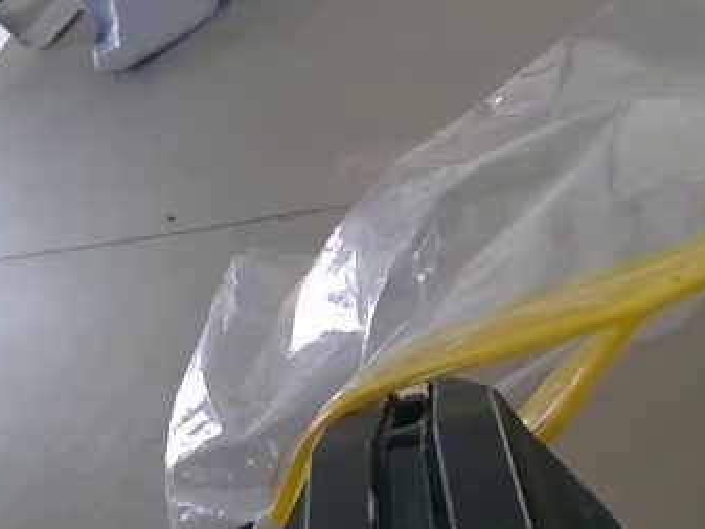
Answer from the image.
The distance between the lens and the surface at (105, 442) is 288 millimeters.
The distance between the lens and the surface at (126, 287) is 350 millimeters.
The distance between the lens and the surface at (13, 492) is 299 millimeters.
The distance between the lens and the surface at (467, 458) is 71 millimeters.
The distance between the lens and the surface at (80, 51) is 581 millimeters.
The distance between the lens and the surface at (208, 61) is 449 millimeters.
